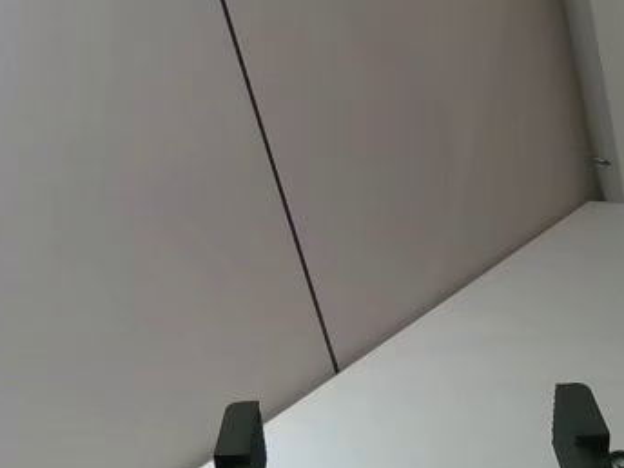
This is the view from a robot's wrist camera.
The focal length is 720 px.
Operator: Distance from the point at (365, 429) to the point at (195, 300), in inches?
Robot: around 6.5 in
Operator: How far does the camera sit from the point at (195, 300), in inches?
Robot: around 22.4 in
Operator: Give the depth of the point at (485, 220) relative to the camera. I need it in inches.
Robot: around 28.6 in
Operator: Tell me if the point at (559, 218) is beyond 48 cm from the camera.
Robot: yes
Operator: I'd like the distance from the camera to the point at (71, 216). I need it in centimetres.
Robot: around 50.3 cm
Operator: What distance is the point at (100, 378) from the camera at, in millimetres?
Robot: around 534 mm
